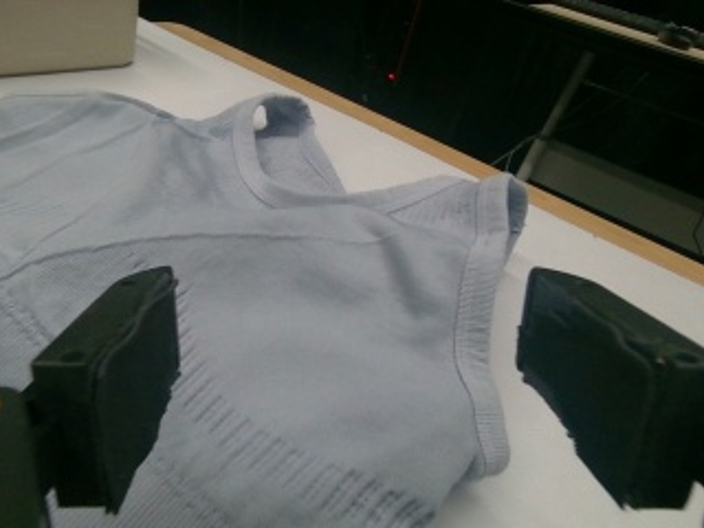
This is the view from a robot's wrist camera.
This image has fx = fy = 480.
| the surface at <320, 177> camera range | 31.9 centimeters |
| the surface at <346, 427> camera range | 15.3 centimeters |
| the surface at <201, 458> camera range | 13.7 centimeters |
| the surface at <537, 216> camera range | 38.9 centimeters |
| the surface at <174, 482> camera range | 13.0 centimeters |
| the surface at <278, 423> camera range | 15.1 centimeters |
